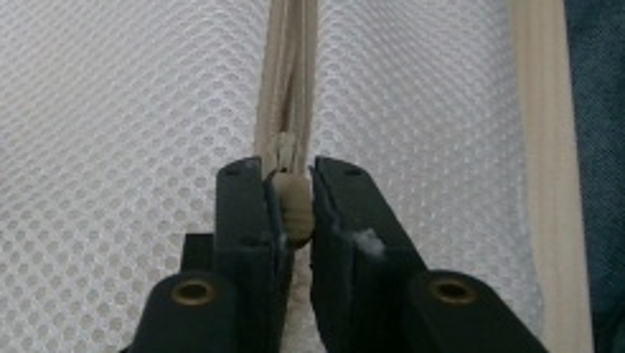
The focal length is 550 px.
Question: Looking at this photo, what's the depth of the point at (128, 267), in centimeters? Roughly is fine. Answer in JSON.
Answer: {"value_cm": 13}

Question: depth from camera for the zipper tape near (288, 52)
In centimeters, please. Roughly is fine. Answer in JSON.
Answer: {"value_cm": 16}

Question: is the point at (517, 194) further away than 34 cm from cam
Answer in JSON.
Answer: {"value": false}

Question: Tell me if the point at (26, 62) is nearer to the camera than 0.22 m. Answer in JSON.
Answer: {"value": true}

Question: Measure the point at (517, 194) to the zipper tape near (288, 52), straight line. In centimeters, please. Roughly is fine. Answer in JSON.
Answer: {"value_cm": 7}

